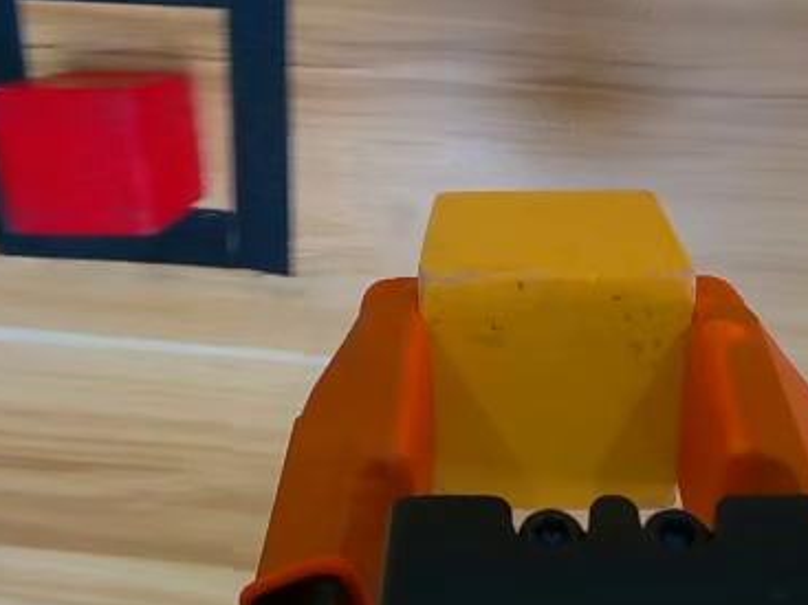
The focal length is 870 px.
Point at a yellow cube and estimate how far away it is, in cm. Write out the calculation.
Position in the image: (555, 295)
Edge pixels: (432, 349), (683, 349)
Size in the image = 683 - 432 = 251 px
Physical size ≈ 3.8 cm
Distance from the camera = focal length · physical size / size in the image = 870 · 3.8 / 251 = 13.2 cm
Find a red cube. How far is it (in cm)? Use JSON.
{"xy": [97, 155], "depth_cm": 22.7}
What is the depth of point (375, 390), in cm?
11.3
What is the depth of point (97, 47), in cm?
26.0
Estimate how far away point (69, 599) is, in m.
0.332
